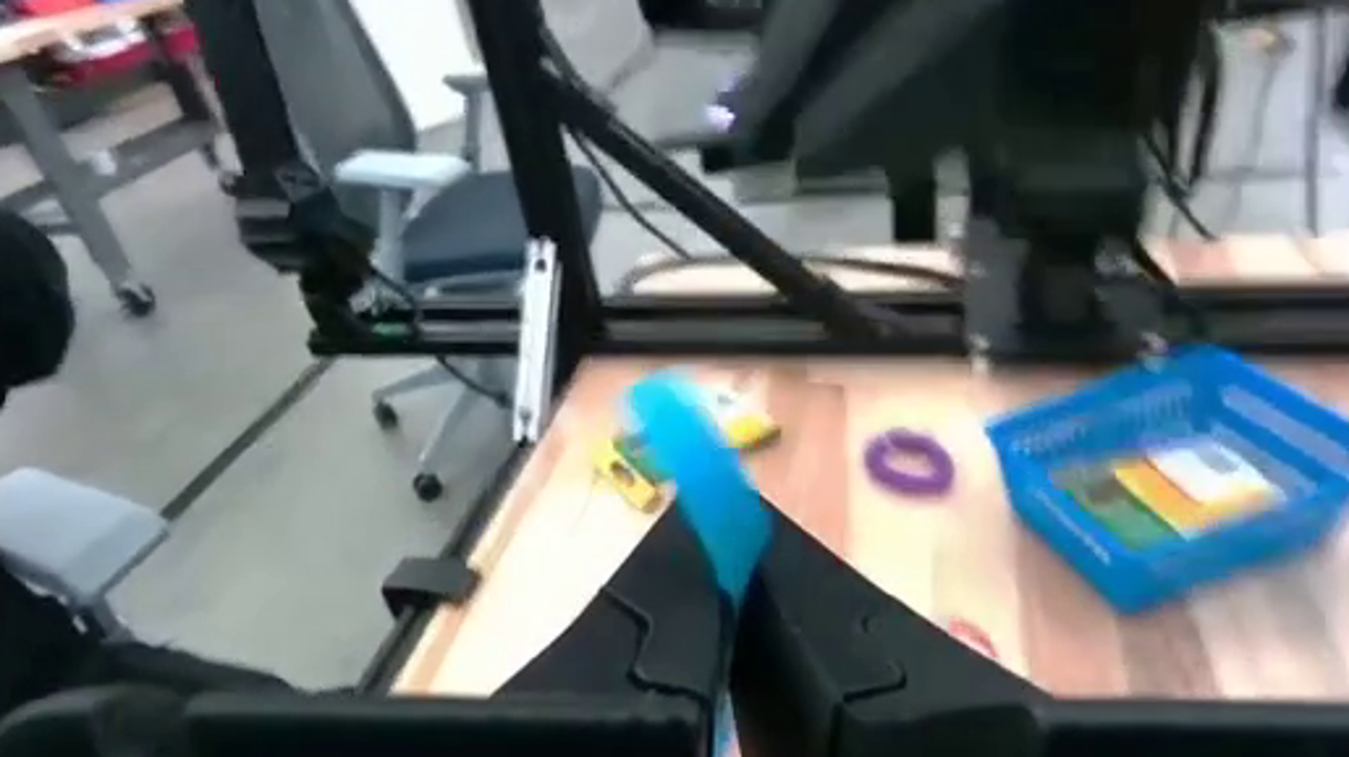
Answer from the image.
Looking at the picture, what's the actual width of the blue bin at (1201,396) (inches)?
The width of the blue bin at (1201,396) is 6.2 in.
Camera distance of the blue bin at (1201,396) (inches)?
The depth at the blue bin at (1201,396) is 18.9 in.
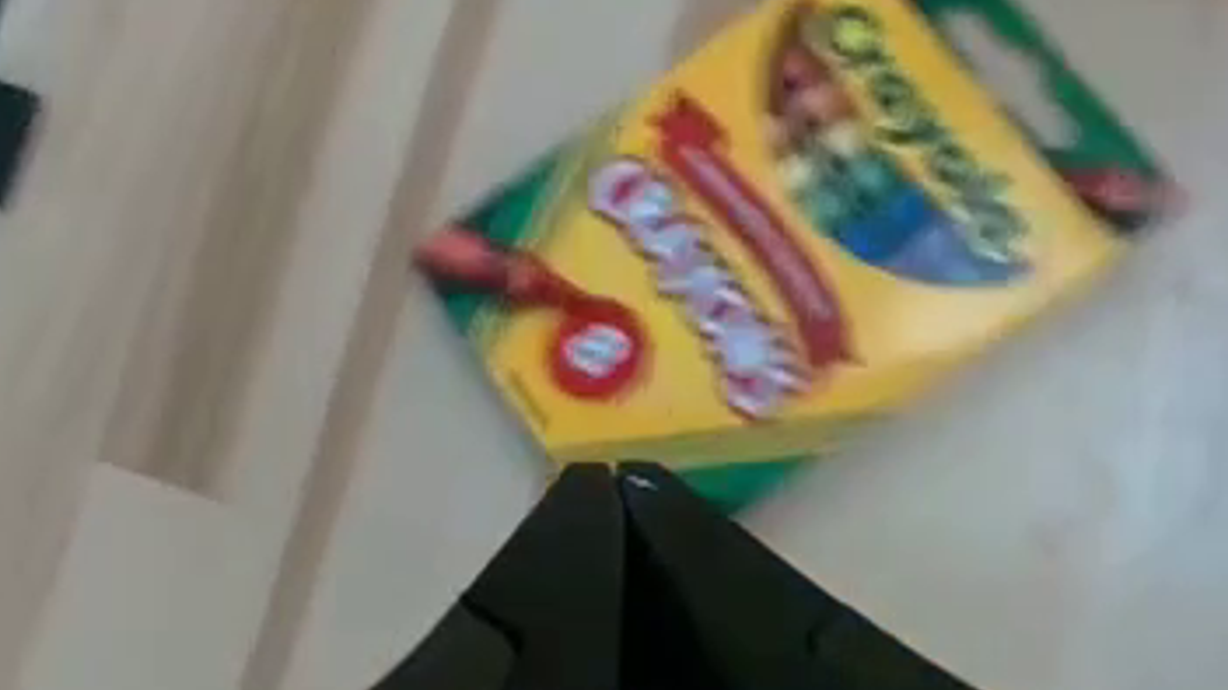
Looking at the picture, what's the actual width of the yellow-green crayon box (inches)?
The width of the yellow-green crayon box is 2.8 in.
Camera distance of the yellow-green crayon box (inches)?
The depth at the yellow-green crayon box is 7.5 in.
